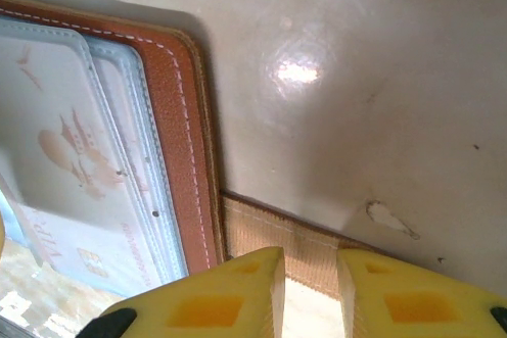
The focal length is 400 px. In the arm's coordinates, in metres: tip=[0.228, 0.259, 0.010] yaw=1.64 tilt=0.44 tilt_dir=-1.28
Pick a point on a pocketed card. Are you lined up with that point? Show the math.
Pocketed card: at (53, 147)
Going straight down, the gripper lands at: (318, 259)
Gap right in the picture ≈ -0.067 m
Gap up in the picture ≈ 0.020 m
Picture right, in the arm's axes = (cos(yaw), sin(yaw)) = (cos(1.64), sin(1.64)) = (-0.069, 0.998)
Picture up, in the arm's axes = (-sin(yaw), cos(yaw)) = (-0.998, -0.069)
Move = gap right × picture right + gap up × picture up = -0.067 × (-0.069, 0.998) + 0.020 × (-0.998, -0.069) = (-0.015, -0.068) m
New position = tip + move = (0.228, 0.259) + (-0.015, -0.068) = (0.213, 0.191) m
Distance to move = √((-0.015)² + (-0.068)²) = 0.070 m
Lined up (within 0.02 m)? 0.070 ≥ 0.02, so no
